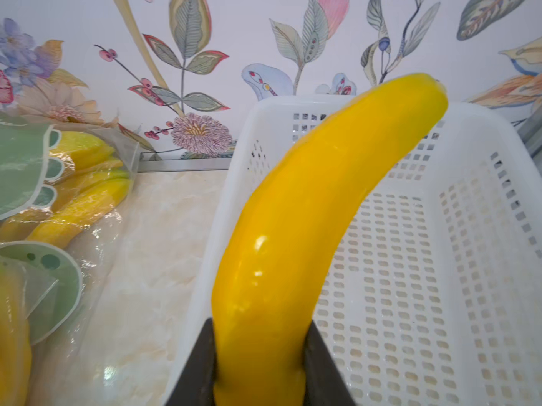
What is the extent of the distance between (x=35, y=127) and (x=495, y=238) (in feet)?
1.630

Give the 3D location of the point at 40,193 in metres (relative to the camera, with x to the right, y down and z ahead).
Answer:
(-0.265, -0.010, 0.293)

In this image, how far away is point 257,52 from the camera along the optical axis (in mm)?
276

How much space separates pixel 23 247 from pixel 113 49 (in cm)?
22.6

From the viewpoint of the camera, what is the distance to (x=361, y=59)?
28.2cm

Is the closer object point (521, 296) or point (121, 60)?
point (521, 296)

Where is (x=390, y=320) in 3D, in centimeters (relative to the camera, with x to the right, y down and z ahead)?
(11.8, 10.7, 26.1)

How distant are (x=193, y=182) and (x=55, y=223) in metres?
0.166

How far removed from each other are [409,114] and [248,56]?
9.36 inches

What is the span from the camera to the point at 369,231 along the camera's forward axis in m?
0.308

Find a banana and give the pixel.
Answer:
[306, 228]

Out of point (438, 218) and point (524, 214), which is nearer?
point (524, 214)

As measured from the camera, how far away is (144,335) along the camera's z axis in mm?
275

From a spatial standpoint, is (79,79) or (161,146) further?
(161,146)

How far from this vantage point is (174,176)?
0.380m

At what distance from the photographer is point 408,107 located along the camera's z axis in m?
0.090

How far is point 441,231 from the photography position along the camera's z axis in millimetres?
295

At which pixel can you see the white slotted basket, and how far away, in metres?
[486, 129], 0.263 metres

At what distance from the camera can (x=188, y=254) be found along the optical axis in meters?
0.318
